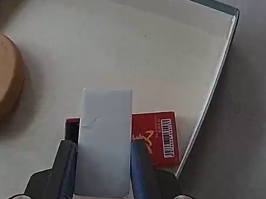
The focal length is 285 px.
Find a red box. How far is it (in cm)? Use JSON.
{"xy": [159, 138], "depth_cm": 16.3}
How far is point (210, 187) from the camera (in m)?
0.158
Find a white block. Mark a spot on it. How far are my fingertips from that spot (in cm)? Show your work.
Where the fingertips would meet: pixel (106, 153), depth ≈ 12.9 cm
White block: pixel (104, 141), depth ≈ 12.0 cm
Ahead = object depth - fingertip depth = 12.0 - 12.9 = -0.9 cm
Right of the fingertips ≈ -0.1 cm
Down from the fingertips ≈ -0.8 cm
Straight-line distance = √(ahead² + right² + down²) = √((-0.9)² + (-0.1)² + (-0.8)²) = 1.2 cm
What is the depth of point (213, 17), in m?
0.184
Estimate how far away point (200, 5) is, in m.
0.181
